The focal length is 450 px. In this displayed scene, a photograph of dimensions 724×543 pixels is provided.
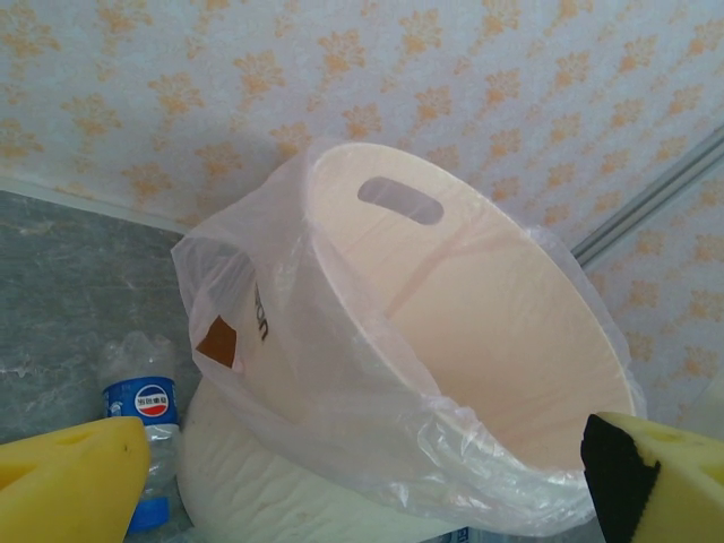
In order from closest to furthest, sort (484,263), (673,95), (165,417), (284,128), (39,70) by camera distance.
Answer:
(165,417) → (484,263) → (39,70) → (284,128) → (673,95)

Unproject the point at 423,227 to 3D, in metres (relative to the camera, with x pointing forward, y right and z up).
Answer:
(0.415, 0.062, 0.042)

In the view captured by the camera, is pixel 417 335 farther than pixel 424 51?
No

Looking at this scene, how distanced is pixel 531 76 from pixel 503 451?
53.6cm

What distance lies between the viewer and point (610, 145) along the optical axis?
0.701 meters

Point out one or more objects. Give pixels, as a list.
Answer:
- thin clear liner [283,373]

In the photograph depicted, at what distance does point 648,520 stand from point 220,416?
28.1 centimetres

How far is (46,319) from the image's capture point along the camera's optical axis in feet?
1.368

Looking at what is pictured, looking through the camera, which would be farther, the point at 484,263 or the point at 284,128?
the point at 284,128

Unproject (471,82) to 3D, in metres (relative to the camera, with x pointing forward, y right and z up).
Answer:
(0.563, 0.146, 0.242)

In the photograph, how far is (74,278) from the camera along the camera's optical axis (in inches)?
18.04

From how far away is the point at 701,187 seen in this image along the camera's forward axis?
749mm

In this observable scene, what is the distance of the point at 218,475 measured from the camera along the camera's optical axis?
12.50 inches

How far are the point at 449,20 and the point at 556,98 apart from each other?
0.208m

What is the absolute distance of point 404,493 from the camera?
0.674 ft

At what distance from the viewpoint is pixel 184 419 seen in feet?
1.285

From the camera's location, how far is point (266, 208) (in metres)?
0.241

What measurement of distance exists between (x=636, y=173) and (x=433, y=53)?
1.540ft
